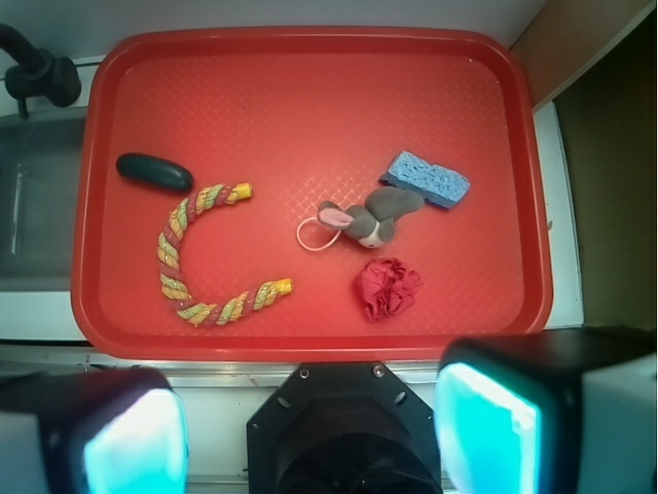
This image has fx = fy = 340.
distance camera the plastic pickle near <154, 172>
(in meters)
0.285

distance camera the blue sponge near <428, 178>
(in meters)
0.279

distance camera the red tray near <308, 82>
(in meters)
0.308

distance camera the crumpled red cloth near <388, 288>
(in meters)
0.257

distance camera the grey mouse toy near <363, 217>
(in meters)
0.256

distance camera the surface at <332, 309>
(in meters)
0.286

